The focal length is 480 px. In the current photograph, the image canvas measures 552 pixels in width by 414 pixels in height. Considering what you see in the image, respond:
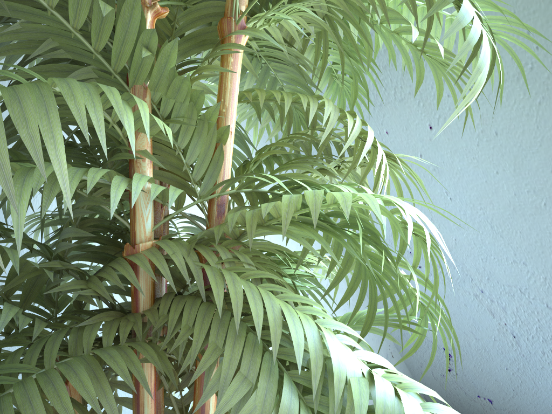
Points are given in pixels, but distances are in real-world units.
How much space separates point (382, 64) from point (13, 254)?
1196 mm

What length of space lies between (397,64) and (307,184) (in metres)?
0.95

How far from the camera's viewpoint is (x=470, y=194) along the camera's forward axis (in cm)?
145

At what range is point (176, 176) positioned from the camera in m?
0.55

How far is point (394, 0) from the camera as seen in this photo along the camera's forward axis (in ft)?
2.22

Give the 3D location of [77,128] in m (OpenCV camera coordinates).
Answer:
(-0.26, -0.10, 0.63)

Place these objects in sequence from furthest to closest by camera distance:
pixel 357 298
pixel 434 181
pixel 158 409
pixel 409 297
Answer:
pixel 357 298, pixel 434 181, pixel 158 409, pixel 409 297

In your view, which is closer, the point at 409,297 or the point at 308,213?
the point at 409,297

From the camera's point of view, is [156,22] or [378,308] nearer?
[156,22]

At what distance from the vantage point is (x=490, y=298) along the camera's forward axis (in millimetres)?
1663

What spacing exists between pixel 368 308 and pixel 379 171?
0.18m

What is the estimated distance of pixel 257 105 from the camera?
691 millimetres

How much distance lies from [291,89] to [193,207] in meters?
1.02

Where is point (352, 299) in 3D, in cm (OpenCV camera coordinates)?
(35, 42, 218)

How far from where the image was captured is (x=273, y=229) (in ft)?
1.64

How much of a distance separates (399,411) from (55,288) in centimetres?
33

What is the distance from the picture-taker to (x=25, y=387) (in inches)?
13.9

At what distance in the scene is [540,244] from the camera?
138cm

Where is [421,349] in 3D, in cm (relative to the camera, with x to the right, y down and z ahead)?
(67, 65, 218)

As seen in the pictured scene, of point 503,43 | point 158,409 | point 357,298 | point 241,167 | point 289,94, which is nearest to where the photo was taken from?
point 158,409

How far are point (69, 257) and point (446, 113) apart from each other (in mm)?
1089

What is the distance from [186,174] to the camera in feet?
1.78

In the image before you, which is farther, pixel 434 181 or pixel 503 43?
pixel 434 181
